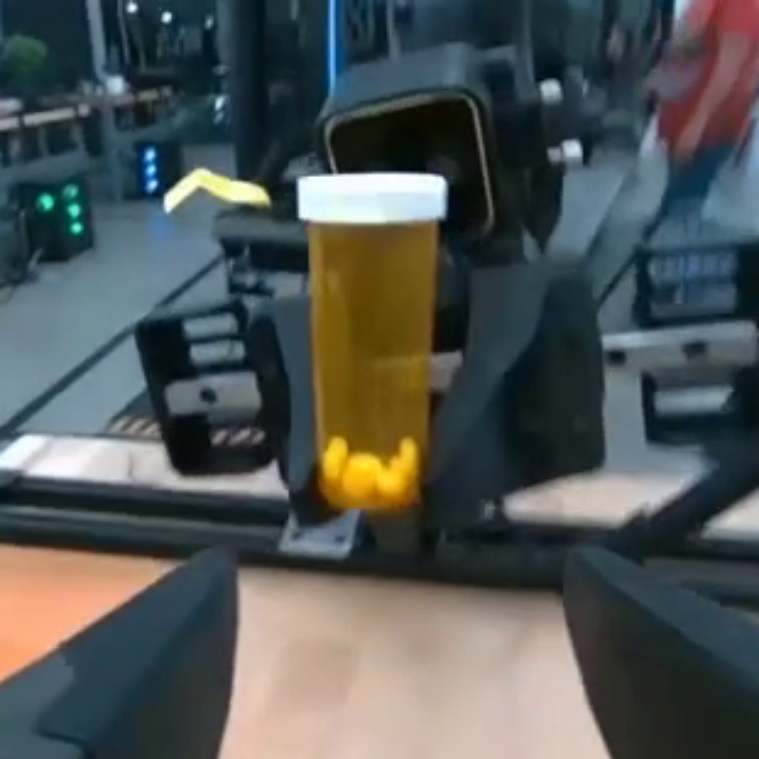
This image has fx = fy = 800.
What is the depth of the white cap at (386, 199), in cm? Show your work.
Physical size ≈ 2.6 cm
Edge pixels: (297, 199), (446, 199)
Size in the image = 446 - 297 = 149 px
Distance from the camera = focal length * physical size / size in the image = 800 * 2.6 / 149 = 14.0 cm
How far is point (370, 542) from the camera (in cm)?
56.5
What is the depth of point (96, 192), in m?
5.221
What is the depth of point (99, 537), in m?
0.586
